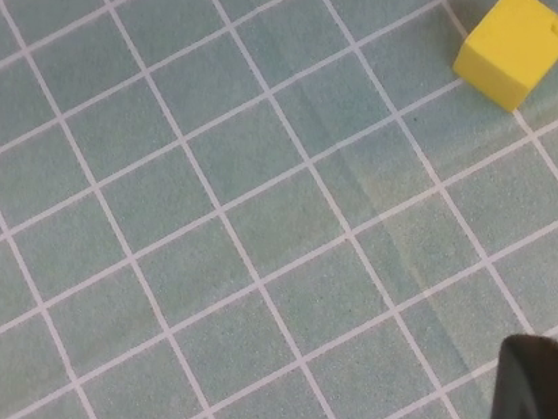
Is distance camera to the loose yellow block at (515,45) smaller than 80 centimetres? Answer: Yes.
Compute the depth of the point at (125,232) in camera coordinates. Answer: 39.2 centimetres.
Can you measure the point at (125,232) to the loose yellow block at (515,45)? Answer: 19.6 centimetres.
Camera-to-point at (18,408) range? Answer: 38.0 centimetres.
